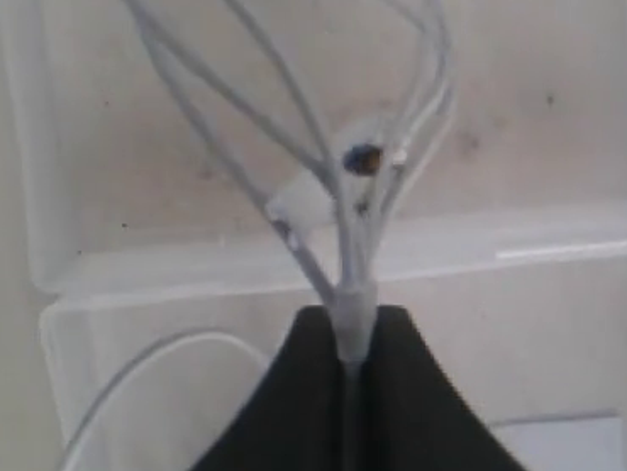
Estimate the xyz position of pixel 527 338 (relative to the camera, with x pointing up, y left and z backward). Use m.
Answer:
(-0.019, -0.040, -0.158)

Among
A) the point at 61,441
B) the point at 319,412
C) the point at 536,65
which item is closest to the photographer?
the point at 319,412

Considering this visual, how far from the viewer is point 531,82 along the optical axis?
14.8 centimetres

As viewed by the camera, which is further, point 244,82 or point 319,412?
point 244,82

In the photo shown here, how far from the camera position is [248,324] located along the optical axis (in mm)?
160

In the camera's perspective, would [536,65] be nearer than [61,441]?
Yes

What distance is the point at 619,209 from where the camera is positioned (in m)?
0.15

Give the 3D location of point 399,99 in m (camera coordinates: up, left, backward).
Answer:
(0.025, -0.016, -0.150)

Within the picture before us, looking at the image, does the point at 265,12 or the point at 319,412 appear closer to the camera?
the point at 319,412

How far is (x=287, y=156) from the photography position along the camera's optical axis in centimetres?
15.3

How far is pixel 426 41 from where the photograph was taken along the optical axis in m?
0.15

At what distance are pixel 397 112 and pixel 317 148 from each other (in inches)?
0.63

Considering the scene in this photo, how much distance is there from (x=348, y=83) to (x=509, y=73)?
29mm

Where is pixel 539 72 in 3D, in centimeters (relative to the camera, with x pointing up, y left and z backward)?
(2.9, -4.1, -14.8)

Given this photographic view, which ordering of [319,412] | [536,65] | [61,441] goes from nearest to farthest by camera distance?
[319,412]
[536,65]
[61,441]

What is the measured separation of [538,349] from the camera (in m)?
0.16

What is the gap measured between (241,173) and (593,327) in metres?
0.07

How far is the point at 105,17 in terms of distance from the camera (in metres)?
0.15

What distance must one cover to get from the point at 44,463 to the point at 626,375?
0.11 metres

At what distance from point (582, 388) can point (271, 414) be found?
0.09m

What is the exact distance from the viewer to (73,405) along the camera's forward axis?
0.17 meters

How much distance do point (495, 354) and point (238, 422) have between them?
0.270 feet

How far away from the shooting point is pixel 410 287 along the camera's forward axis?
157 mm
